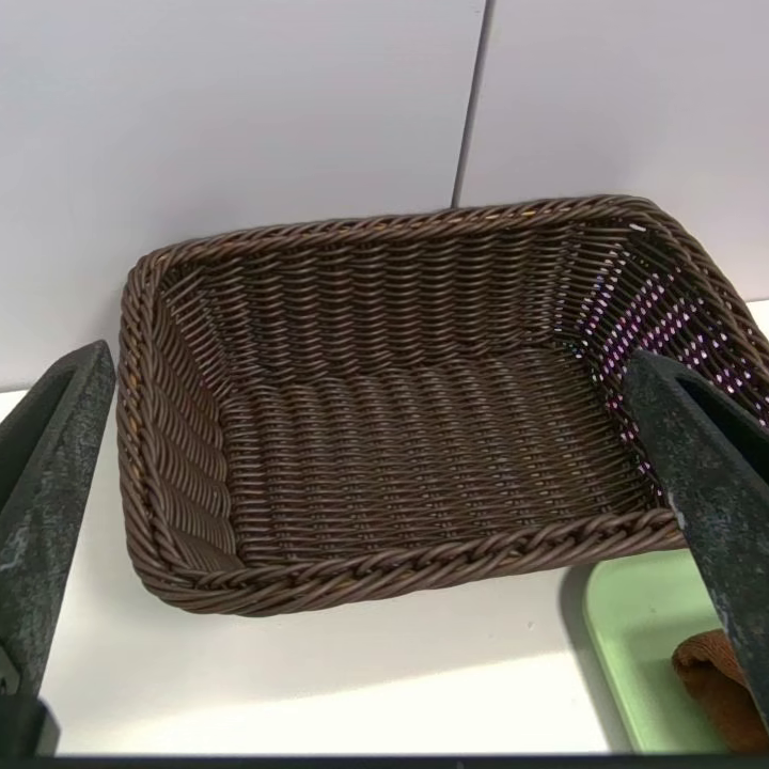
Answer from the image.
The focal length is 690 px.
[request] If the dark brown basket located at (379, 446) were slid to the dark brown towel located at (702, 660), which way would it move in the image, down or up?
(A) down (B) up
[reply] (A)
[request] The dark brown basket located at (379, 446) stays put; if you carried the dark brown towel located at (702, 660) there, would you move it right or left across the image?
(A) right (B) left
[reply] (B)
